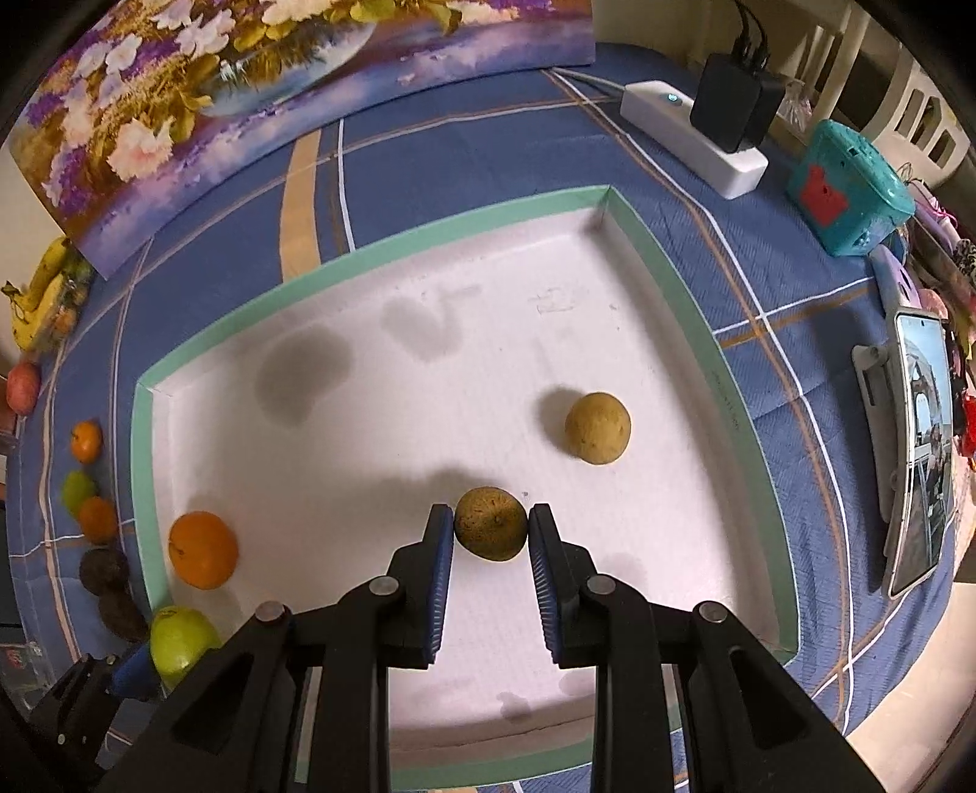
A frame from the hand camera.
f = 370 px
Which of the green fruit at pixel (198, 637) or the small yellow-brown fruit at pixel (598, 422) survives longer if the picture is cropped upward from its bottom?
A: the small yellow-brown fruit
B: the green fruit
A

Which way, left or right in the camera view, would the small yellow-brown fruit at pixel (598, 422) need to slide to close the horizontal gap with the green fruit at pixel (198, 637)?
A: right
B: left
B

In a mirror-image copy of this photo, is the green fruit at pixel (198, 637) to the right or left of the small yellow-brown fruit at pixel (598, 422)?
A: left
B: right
B

